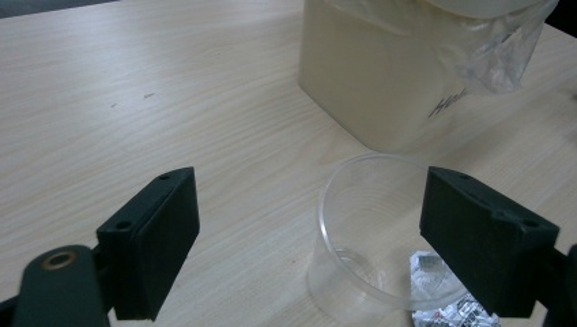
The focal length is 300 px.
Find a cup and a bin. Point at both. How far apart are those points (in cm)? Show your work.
Cup: at (374, 230), depth ≈ 22.2 cm
Bin: at (395, 75), depth ≈ 21.2 cm
Offset in the image plane ≈ 11.5 cm
Depth offset = 22.2 − 21.2 = 1.0 cm
Straight-line distance = √(offset in the image plane² + depth offset²) = √(11.5² + 1.0²) = 11.5 cm
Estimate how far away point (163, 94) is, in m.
0.287
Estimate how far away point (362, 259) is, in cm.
20.7
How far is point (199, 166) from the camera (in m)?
0.241
